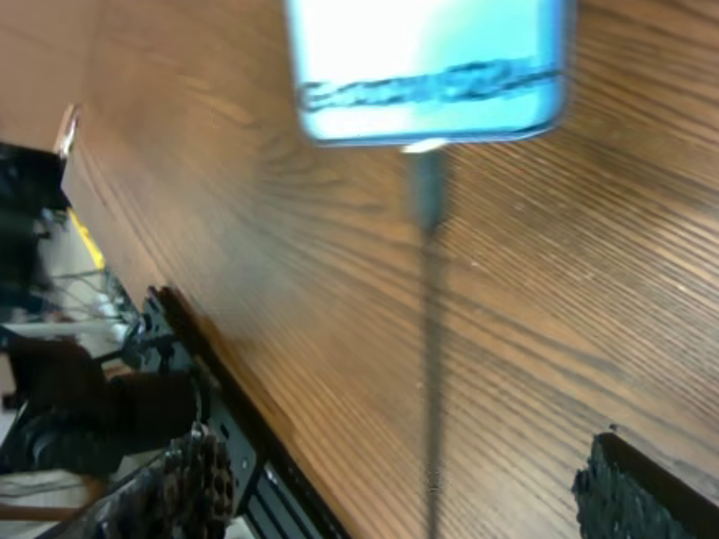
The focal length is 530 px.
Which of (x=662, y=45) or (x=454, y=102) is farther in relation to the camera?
(x=662, y=45)

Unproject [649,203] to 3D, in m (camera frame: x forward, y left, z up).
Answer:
(0.233, -0.135, 0.030)

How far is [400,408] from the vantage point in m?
0.338

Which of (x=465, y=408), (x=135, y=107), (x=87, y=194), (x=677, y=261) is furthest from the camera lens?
(x=87, y=194)

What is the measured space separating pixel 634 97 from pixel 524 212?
0.077 meters

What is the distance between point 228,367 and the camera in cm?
48.4

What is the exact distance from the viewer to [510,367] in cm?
28.2

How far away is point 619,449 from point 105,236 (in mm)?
732

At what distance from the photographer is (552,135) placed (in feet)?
0.886

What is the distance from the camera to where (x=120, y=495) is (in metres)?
0.072

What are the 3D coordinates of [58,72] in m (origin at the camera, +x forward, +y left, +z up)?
(0.802, 0.429, 0.283)

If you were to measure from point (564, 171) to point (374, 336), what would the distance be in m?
0.164

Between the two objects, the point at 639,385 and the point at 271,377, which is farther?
the point at 271,377

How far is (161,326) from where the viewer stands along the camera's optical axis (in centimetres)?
52.6

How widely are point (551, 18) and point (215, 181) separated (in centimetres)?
44.4

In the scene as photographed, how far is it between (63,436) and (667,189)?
0.380 meters

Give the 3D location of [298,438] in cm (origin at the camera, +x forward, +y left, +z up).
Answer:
(40.9, 4.4, -12.7)

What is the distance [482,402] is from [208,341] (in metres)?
0.300

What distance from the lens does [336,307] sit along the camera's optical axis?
0.386m

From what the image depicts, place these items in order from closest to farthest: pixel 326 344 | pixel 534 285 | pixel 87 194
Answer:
pixel 534 285
pixel 326 344
pixel 87 194

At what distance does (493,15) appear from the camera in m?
0.116

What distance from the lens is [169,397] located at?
16.89 inches
